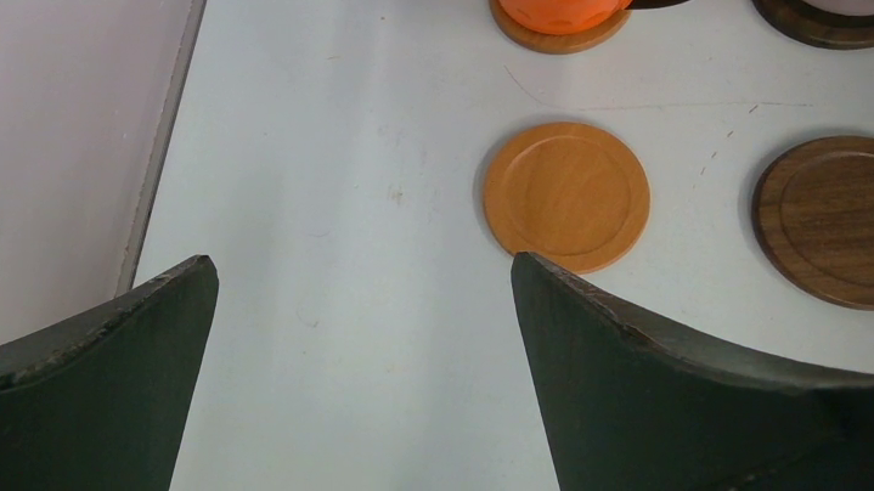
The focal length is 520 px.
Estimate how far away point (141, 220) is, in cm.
37.5
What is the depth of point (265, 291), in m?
0.326
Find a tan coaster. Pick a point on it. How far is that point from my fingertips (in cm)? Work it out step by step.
Where the fingertips would meet: pixel (361, 267), depth ≈ 14.9 cm
Tan coaster: pixel (565, 178), depth ≈ 29.9 cm
Forward = object depth − fingertip depth = 29.9 − 14.9 = 15.0 cm
Right of the fingertips ≈ 11.5 cm
Down from the fingertips ≈ -3.2 cm
Distance = √(forward² + right² + down²) = √(15.0² + 11.5² + (-3.2)²) = 19.2 cm
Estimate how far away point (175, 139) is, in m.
0.373
